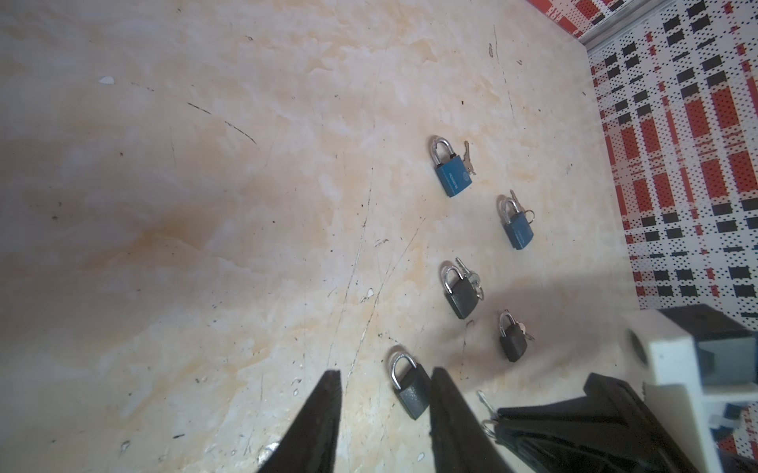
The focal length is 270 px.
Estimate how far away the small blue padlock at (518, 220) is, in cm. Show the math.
True span ~ 6.0 cm
Edges: (508, 198), (529, 241)
Apparent span = sqrt((529 - 508)**2 + (241 - 198)**2) = 48 px
Depth = focal length * true span / apparent span = 270 * 6.0 / 48 = 33.8 cm
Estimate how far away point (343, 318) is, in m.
0.22
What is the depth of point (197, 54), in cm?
19.4
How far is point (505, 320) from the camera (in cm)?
32.1
